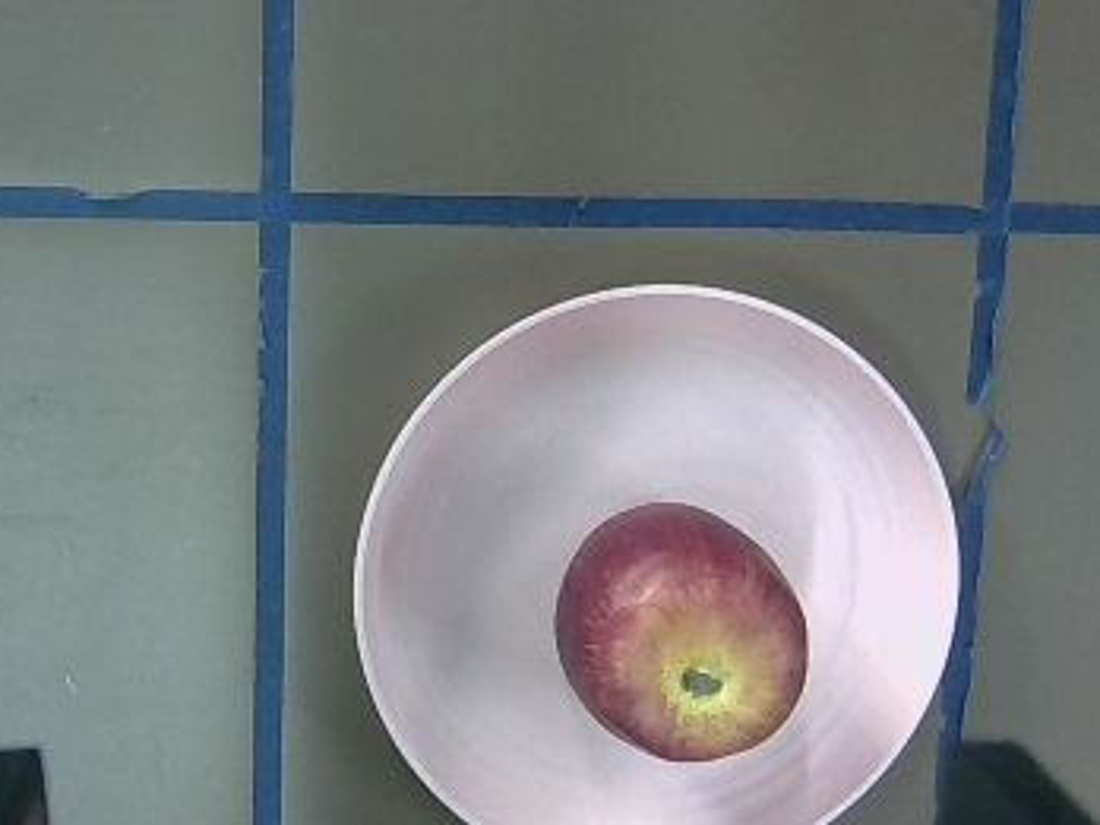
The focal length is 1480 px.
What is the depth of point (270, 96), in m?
0.473
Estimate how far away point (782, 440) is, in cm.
48.9
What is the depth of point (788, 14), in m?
0.478
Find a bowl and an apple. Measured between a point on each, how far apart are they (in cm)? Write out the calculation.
Bowl: pixel (614, 399), depth ≈ 48.5 cm
Apple: pixel (678, 617), depth ≈ 42.5 cm
Offset across the image ≈ 6.4 cm
Depth offset = 48.5 - 42.5 = 6.0 cm
Total distance = √(offset across the image² + depth offset²) = √(6.4² + 6.0²) = 8.8 cm
